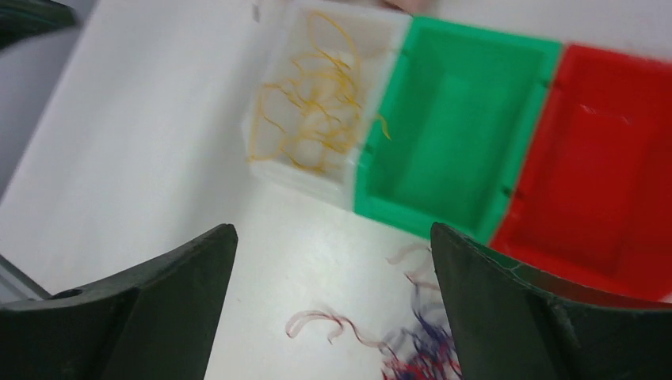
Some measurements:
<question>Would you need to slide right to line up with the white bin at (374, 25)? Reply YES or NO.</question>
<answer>YES</answer>
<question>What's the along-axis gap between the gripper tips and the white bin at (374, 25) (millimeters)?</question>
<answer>240mm</answer>
